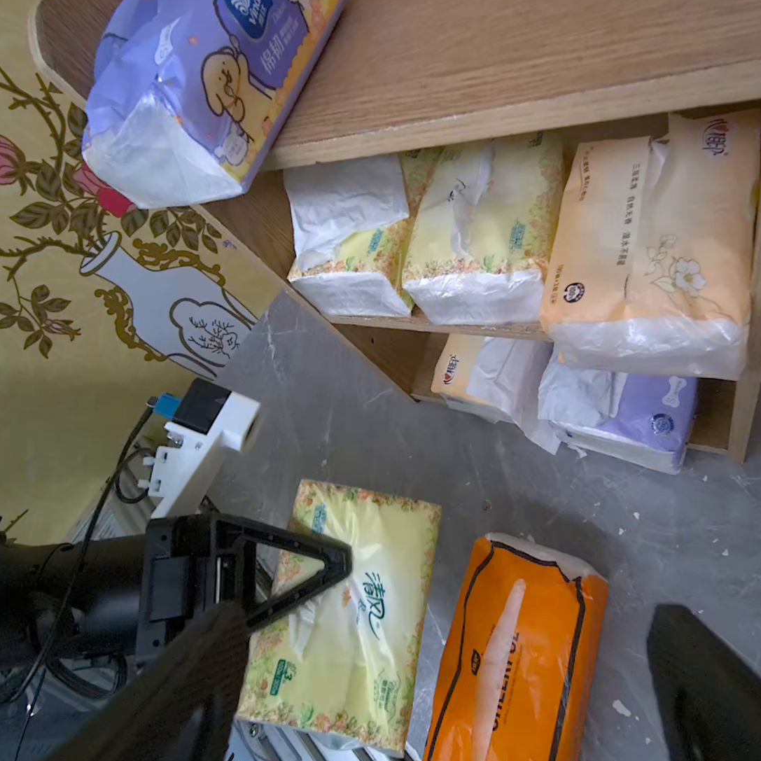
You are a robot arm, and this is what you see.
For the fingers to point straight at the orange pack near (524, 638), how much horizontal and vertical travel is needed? Right by 5.7 centimetres and down by 21.7 centimetres
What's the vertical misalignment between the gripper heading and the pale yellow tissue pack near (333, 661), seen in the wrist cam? Down by 17.7 centimetres
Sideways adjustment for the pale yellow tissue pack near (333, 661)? Left by 6.2 centimetres
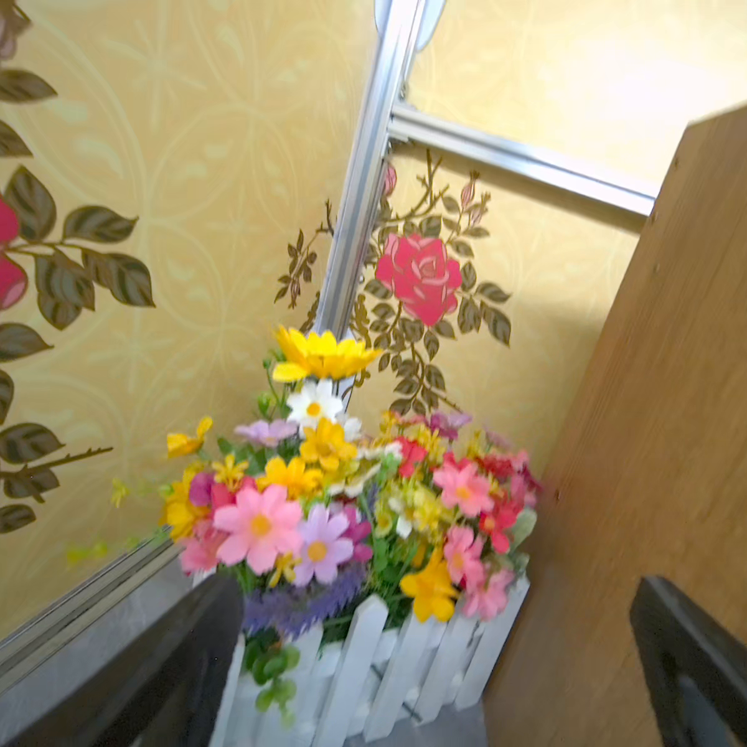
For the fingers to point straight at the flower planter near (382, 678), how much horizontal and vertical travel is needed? Left by 3.0 centimetres and down by 20.3 centimetres
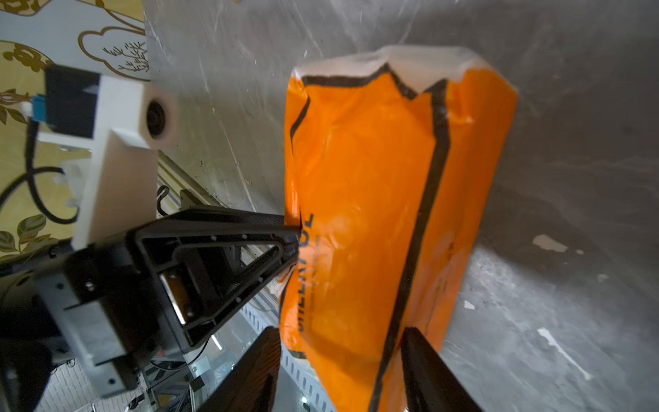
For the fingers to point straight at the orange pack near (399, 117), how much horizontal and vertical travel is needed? Right by 1.9 centimetres and up by 7.9 centimetres
